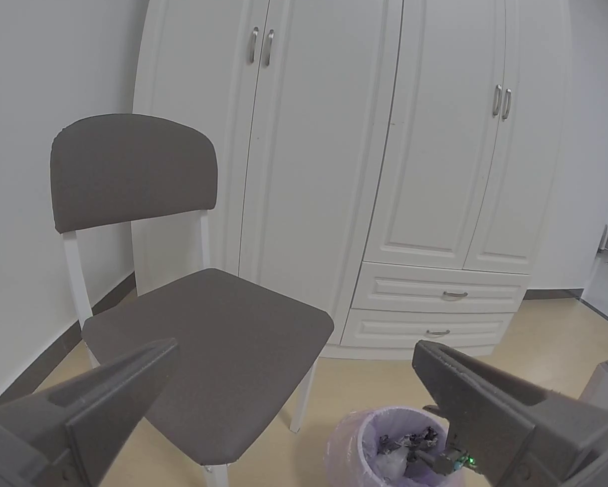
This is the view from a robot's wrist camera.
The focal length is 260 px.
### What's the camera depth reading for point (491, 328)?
99.3 centimetres

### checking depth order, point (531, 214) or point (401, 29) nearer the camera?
Point (401, 29)

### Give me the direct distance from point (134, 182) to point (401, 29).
82.1 centimetres

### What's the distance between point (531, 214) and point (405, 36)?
80.7 centimetres

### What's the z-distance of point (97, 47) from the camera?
57.7 centimetres

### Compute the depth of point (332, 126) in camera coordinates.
69.5 centimetres

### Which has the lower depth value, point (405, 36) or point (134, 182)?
Point (134, 182)

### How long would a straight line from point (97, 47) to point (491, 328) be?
192.6 centimetres

